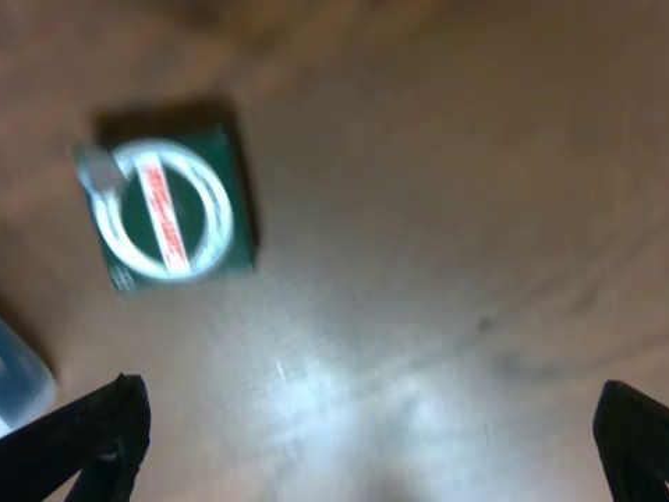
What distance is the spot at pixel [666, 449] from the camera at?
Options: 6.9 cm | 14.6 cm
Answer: 6.9 cm
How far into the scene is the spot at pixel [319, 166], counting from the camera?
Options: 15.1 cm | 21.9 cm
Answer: 21.9 cm
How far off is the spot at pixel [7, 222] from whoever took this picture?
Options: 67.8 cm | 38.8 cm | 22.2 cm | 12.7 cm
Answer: 22.2 cm
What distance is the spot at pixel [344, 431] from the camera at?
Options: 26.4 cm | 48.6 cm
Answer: 26.4 cm
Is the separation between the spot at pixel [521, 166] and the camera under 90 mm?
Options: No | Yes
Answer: No
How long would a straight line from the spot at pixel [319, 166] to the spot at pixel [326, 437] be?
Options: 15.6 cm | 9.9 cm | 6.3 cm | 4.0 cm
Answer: 15.6 cm
